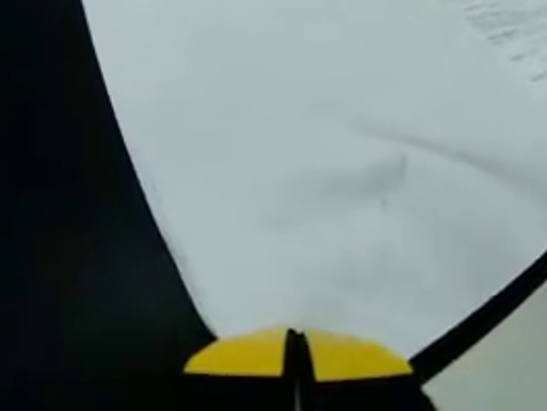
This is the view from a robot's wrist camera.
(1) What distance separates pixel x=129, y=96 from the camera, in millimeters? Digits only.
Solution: 177
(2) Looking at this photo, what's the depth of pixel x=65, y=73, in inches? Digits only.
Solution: 7.2
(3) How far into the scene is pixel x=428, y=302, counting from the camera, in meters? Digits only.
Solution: 0.137
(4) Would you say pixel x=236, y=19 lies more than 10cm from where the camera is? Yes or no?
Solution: yes
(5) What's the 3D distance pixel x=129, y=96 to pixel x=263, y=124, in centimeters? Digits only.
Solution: 6.0
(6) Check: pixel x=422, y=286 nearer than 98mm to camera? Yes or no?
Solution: no
